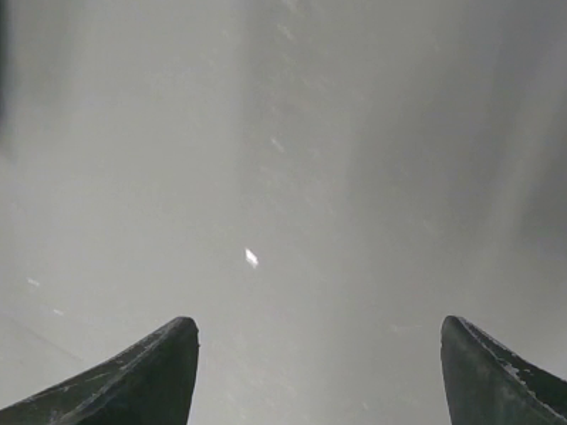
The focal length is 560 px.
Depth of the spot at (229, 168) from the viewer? about 22.0 cm
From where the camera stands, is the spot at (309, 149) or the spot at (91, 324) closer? the spot at (309, 149)
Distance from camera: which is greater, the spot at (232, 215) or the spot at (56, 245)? the spot at (56, 245)
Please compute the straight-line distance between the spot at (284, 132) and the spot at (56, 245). about 15.7 cm
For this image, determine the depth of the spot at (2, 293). about 34.1 cm
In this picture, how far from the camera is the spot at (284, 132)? about 20.1 cm
